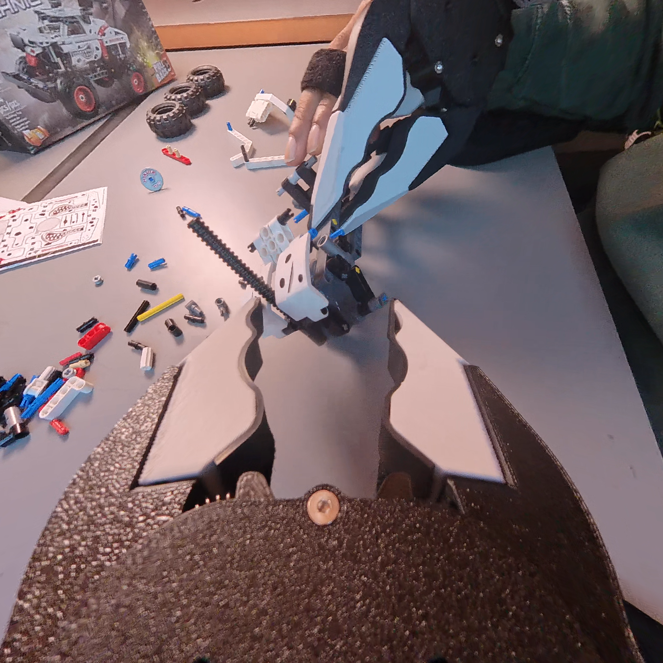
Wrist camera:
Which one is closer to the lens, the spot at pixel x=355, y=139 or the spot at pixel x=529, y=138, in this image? spot at pixel x=355, y=139
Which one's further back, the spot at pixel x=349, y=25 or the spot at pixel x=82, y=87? spot at pixel x=82, y=87
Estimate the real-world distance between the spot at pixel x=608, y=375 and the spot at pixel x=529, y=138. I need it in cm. 25.6
